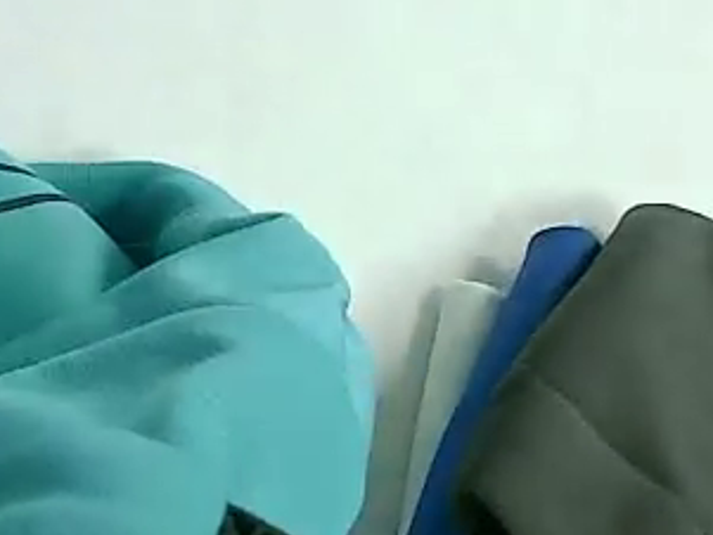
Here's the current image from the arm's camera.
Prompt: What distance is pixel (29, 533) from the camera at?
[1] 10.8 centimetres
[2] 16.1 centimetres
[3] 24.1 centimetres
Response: 1

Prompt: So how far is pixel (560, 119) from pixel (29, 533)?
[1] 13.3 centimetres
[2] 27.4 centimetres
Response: 2

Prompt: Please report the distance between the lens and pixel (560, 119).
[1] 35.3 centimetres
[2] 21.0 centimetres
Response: 1

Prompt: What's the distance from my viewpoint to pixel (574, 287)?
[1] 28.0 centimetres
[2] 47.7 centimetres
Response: 1

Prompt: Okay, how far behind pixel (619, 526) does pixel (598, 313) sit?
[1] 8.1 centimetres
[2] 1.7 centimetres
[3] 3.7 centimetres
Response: 3

